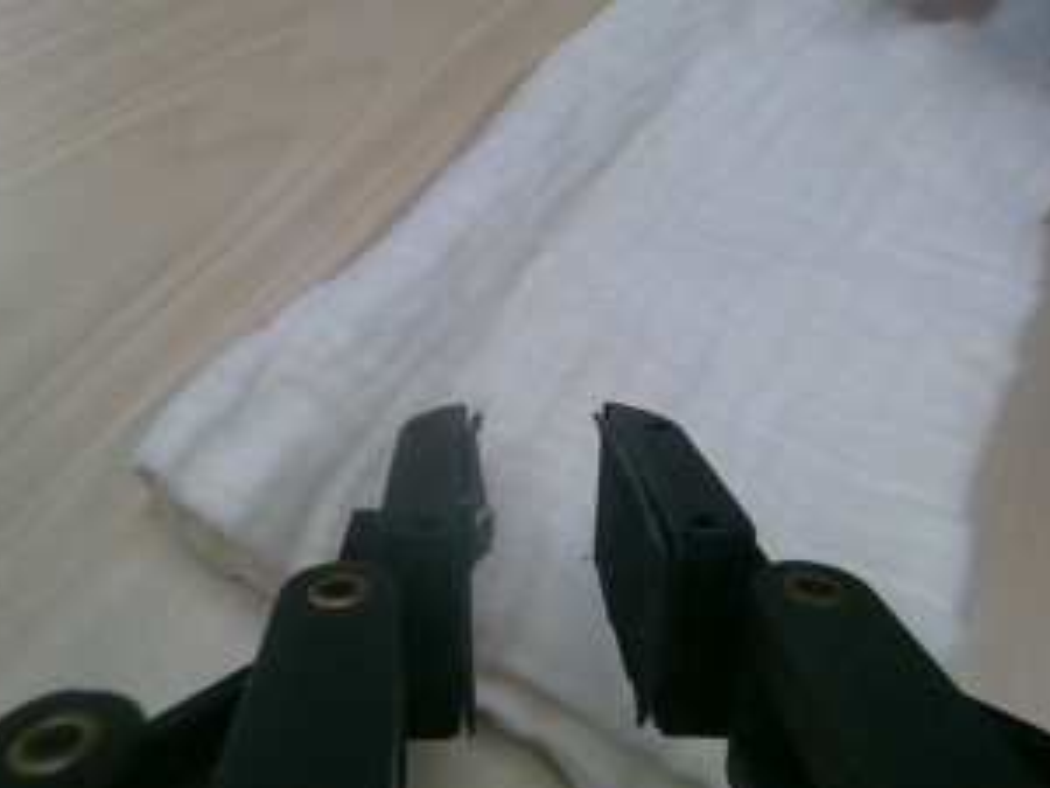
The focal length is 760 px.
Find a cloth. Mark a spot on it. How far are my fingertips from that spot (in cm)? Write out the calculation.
Where the fingertips would meet: at (527, 471), depth ≈ 11.4 cm
Cloth: at (698, 278), depth ≈ 18.2 cm
Ahead = object depth - fingertip depth = 18.2 - 11.4 = 6.8 cm
Right of the fingertips ≈ 4.7 cm
Down from the fingertips ≈ -4.2 cm
Distance = √(ahead² + right² + down²) = √(6.8² + 4.7² + (-4.2)²) = 9.3 cm
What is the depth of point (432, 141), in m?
0.19
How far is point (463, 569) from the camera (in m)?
0.08
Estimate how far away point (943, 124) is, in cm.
23.9
